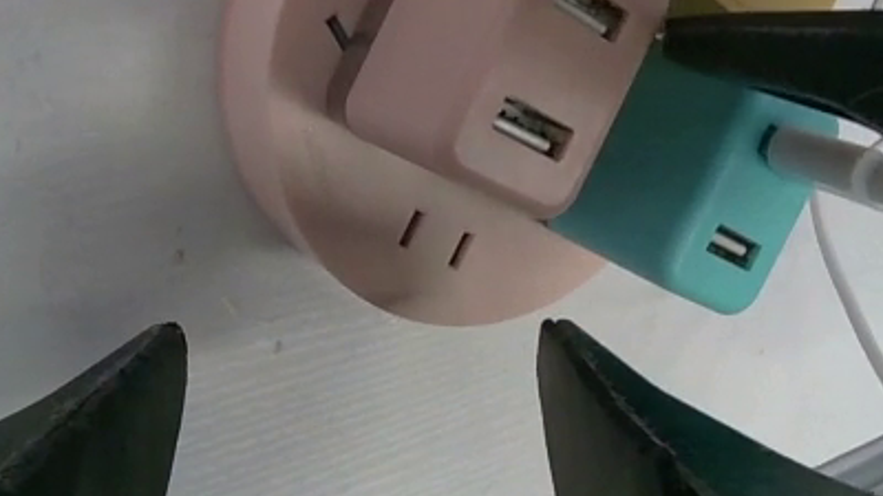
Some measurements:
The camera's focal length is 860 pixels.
**Tapping the teal plug at 685,203 on its right side as the camera sees it: will that move the teal plug at 685,203 away from the round pink socket at 424,248?**
No.

**After mirroring the image top-to-bottom, on which side of the gripper, right or left, would the teal plug at 685,203 sit?**
Right.

